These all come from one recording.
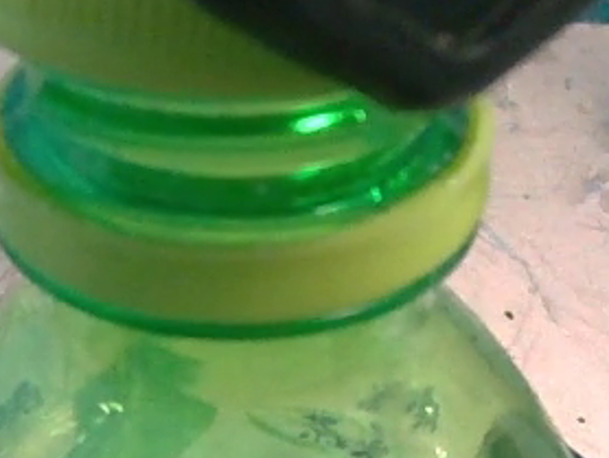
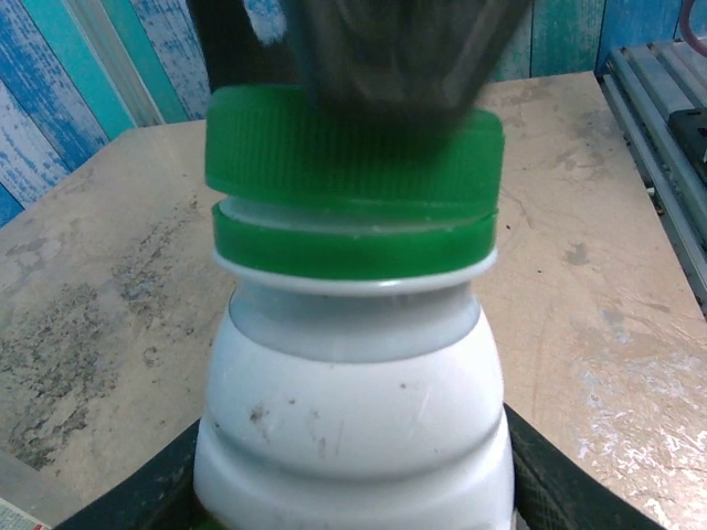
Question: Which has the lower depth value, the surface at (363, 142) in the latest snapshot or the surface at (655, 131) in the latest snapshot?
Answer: the surface at (363, 142) in the latest snapshot

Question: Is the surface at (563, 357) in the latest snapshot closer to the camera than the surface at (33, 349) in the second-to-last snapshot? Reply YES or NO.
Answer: NO

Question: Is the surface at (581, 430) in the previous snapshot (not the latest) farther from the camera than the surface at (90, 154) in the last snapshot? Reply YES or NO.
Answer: NO

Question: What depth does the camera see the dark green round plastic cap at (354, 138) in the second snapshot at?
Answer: approximately 1.6 inches

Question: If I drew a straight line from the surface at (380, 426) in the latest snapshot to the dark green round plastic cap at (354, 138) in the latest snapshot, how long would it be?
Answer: approximately 1.2 inches

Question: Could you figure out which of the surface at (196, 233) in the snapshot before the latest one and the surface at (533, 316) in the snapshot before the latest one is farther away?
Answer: the surface at (533, 316) in the snapshot before the latest one

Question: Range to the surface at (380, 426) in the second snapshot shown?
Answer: approximately 1.8 inches

